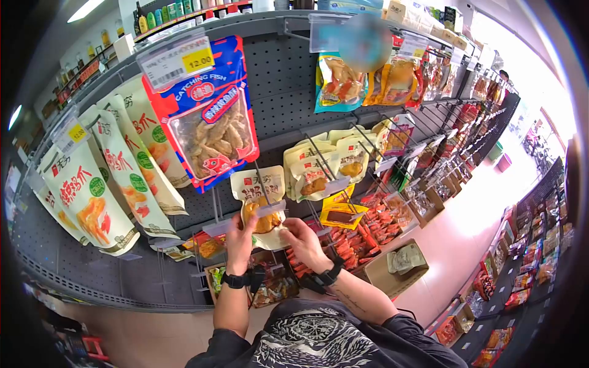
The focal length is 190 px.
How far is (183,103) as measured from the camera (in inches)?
8.85

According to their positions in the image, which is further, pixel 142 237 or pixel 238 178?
pixel 142 237

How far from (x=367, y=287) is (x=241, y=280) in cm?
28.2

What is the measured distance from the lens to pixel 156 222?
9.96 inches

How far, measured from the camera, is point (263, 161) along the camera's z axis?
0.549 m

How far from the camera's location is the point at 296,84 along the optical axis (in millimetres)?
403

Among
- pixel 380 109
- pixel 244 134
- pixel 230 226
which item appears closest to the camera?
pixel 244 134

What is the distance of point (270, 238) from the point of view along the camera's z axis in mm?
420

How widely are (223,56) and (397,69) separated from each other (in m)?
0.405

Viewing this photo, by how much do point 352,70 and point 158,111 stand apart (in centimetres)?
37.5

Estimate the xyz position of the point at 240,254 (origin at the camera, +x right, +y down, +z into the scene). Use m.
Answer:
(-0.112, 0.160, 0.371)

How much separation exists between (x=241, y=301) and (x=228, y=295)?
3.8 centimetres

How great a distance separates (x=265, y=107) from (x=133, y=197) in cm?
34.0

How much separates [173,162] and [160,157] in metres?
0.033

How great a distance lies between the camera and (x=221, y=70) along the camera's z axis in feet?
0.770

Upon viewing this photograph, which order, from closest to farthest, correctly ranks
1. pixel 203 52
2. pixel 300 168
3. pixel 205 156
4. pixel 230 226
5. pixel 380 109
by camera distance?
pixel 203 52, pixel 205 156, pixel 230 226, pixel 300 168, pixel 380 109

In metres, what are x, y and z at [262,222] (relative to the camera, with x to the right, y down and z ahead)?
(-0.068, 0.097, 0.419)

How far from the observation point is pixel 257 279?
393 mm

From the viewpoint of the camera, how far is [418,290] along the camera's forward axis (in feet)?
4.103

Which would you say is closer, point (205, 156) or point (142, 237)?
point (205, 156)

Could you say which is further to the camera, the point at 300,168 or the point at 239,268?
the point at 300,168

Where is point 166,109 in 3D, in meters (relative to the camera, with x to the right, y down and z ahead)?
(-0.180, -0.101, 0.211)

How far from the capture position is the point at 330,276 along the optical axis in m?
0.367
